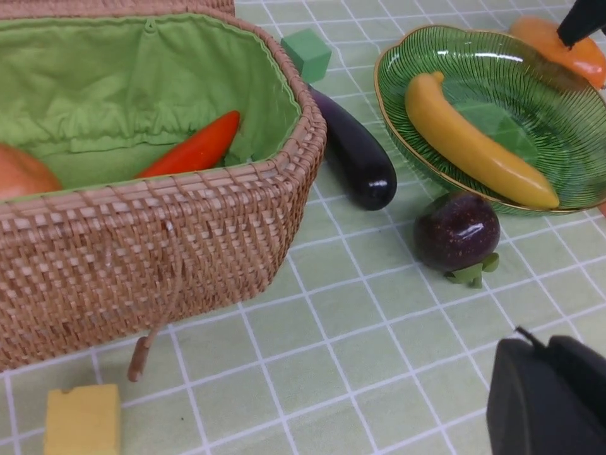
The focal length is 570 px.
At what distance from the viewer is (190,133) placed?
450 mm

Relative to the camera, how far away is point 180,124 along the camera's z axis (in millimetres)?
445

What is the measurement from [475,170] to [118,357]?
0.324 m

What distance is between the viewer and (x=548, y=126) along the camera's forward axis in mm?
585

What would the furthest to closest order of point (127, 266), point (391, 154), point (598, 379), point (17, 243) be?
point (391, 154) → point (127, 266) → point (17, 243) → point (598, 379)

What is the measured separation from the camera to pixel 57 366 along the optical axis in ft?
1.136

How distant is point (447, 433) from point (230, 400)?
143 millimetres

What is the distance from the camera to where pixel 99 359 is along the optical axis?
35.3 centimetres

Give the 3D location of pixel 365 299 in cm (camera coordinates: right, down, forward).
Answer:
(4.7, 5.3, 42.2)

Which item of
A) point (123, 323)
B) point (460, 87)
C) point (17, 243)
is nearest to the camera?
point (17, 243)

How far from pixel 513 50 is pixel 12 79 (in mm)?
484

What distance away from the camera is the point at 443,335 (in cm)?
41.6

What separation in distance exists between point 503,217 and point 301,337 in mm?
233

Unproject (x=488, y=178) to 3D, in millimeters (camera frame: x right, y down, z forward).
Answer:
(160, -42, 490)

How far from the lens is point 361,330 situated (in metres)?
0.405

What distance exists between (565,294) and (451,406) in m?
0.158

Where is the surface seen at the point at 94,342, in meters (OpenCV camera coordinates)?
(-0.127, 0.070, 0.352)

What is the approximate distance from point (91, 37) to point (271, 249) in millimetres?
178

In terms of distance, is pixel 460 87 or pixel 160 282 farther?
pixel 460 87

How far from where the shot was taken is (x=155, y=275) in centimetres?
32.2

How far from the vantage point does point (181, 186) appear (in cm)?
29.1

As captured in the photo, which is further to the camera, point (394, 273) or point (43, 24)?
point (394, 273)

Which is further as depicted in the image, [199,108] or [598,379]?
[199,108]
